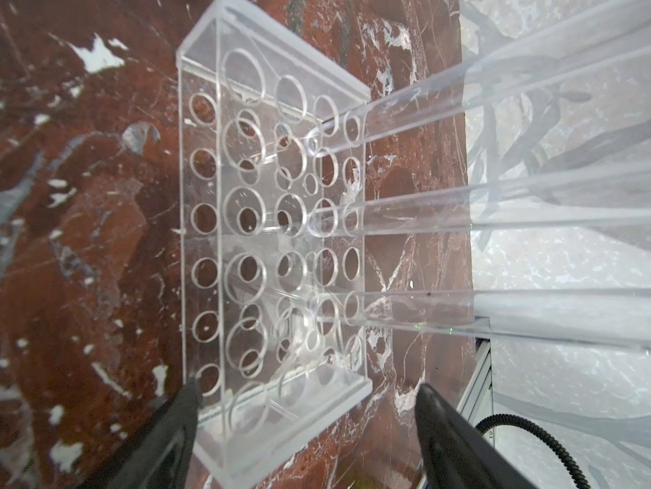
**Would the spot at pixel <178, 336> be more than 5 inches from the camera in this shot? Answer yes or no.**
No.

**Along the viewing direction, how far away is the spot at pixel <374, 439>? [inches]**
8.0 inches.

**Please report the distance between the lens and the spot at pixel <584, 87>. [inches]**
14.3 inches.

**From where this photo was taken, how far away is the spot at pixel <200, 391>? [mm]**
104 millimeters.

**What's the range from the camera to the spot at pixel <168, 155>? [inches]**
3.7 inches.

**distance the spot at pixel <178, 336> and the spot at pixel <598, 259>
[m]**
0.502 meters.

